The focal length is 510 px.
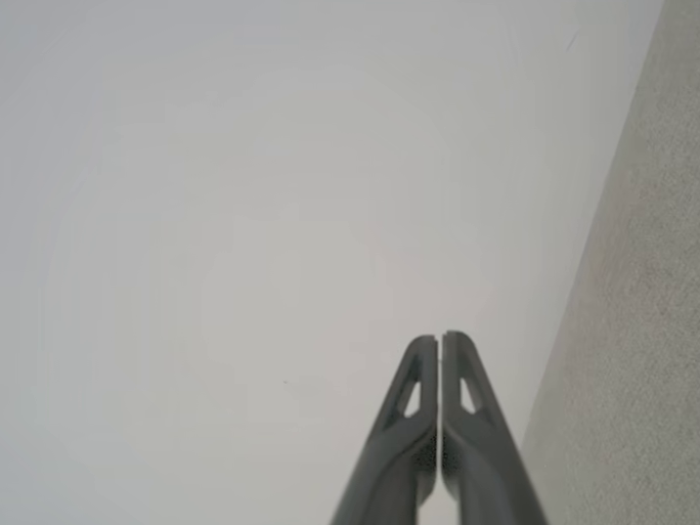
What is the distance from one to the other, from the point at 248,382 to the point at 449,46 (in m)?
0.509

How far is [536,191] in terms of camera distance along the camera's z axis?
0.564 m

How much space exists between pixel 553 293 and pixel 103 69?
57.0cm

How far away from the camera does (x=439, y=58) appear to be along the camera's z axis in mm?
505

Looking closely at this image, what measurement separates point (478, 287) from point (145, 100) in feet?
1.427

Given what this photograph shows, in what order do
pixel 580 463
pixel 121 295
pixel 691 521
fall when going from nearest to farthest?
pixel 691 521
pixel 580 463
pixel 121 295

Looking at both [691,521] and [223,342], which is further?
[223,342]

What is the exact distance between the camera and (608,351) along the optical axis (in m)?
0.314

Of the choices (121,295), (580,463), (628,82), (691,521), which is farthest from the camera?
(121,295)

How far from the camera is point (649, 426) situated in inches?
9.70

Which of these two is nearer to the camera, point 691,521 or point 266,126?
point 691,521

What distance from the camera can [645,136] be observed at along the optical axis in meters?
0.296

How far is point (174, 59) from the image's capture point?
52.9 centimetres

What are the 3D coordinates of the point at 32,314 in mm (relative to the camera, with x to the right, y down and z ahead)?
(-395, 66, 688)

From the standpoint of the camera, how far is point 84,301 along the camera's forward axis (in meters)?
0.674

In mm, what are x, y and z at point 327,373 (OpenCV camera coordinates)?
(-28, 155, 715)

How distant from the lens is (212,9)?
50.4 cm

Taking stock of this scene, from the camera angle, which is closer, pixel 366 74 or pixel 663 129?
pixel 663 129

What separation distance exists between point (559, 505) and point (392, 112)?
0.408 meters

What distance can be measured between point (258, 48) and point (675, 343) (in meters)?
0.460

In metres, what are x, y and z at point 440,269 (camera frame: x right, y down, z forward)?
(0.116, 0.009, 0.627)

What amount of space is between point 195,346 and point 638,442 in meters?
0.571

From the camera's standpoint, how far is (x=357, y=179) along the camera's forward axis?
57.7 centimetres
